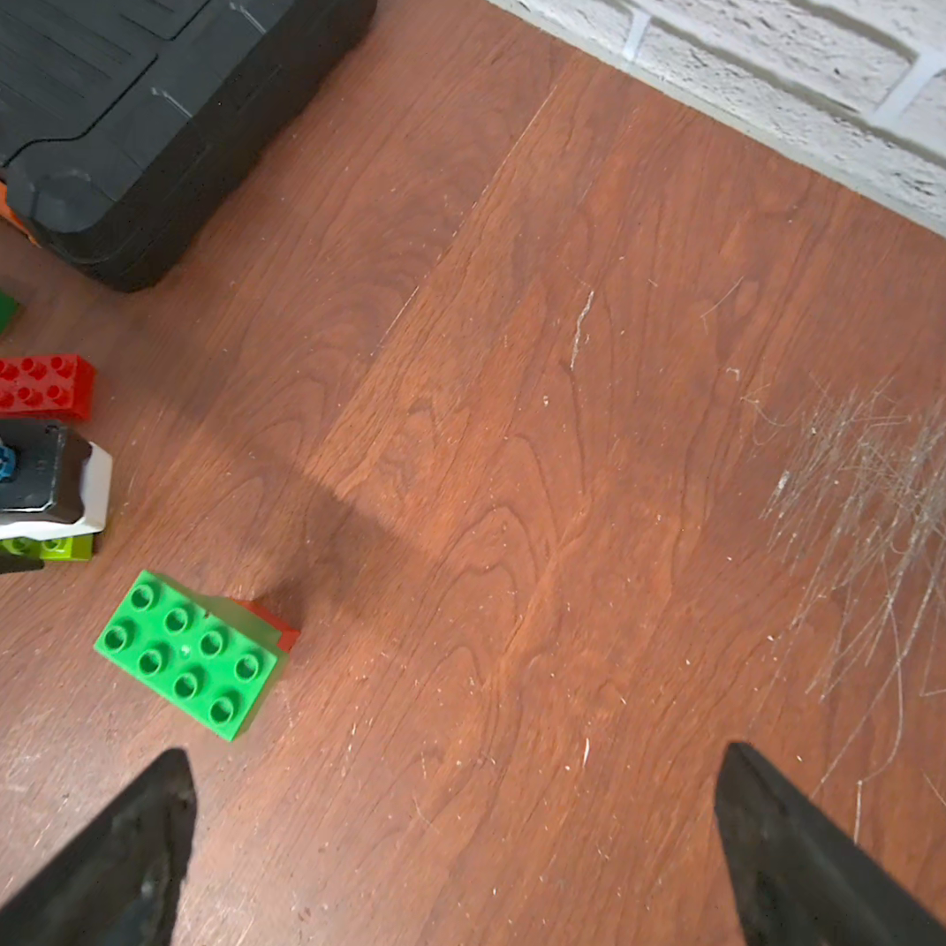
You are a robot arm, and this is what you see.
Trimming the picture strip by strip from its bottom, does the green block at pixel x=208, y=664 survive longer than the red block at pixel x=13, y=384?
No.
If the gripper pushed the red block at pixel x=13, y=384 sideways away from itself, which way would the red block at pixel x=13, y=384 slide, left or right, from the camera's view?
Left.
If the green block at pixel x=208, y=664 were shoved straight toward the red block at pixel x=13, y=384, which way would it slide in the camera's view, left or right?
Left.
If the robot collected items in top-down order as shown in the photo, which of the red block at pixel x=13, y=384 or the green block at pixel x=208, y=664 would be collected earlier?
The red block.
To tap the green block at pixel x=208, y=664 on the edge farthest from the gripper, which edge should the gripper aim for, right or left as seen by the camera?
Left.
